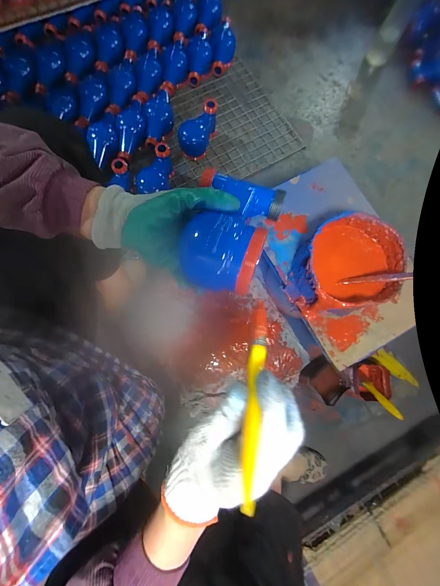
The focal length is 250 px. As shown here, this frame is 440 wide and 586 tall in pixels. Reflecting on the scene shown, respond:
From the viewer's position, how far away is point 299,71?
88.1 centimetres

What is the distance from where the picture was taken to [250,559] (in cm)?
34.2

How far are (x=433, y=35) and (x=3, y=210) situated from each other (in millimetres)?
1393

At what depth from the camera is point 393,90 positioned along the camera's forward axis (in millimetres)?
873

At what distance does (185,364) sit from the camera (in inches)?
25.16

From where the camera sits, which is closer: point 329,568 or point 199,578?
point 199,578

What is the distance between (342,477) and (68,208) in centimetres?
85.3

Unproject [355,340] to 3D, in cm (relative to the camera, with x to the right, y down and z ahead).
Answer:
(25.3, 8.9, 46.1)

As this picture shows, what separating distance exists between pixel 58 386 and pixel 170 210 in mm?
244

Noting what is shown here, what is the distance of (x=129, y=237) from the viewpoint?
0.284 m

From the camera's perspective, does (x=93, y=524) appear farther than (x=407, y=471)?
No

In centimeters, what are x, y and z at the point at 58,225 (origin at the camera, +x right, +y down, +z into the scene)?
(-18.1, -7.5, 27.5)

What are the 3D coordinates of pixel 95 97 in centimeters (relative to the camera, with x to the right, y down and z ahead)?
(-39.8, -62.2, 78.5)

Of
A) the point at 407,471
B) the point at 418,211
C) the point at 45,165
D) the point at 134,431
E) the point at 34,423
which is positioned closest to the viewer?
the point at 34,423

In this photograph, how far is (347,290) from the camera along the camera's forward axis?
17.14 inches

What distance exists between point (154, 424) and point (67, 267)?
11.43 inches

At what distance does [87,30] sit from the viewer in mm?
841

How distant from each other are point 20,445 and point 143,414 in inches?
11.07

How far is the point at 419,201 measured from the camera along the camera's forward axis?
0.780m

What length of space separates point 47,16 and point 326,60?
3.255 ft

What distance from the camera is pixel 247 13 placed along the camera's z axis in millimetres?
1071

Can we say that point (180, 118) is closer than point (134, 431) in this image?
No

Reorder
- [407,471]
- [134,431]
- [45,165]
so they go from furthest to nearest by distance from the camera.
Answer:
[407,471]
[134,431]
[45,165]
